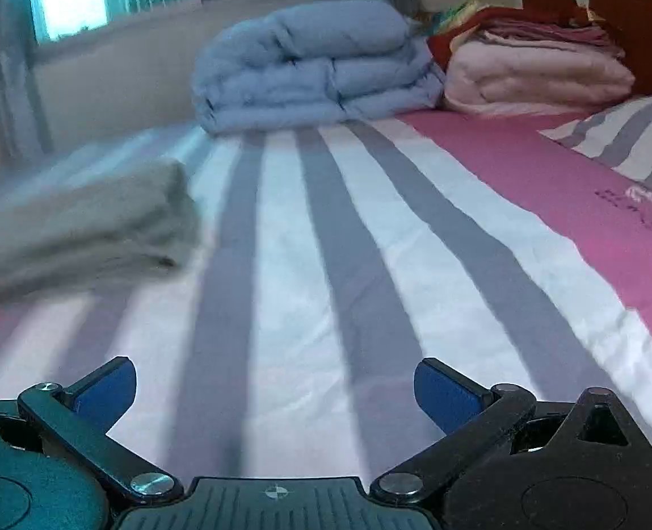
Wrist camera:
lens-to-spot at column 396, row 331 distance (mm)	243
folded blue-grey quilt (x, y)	column 311, row 66
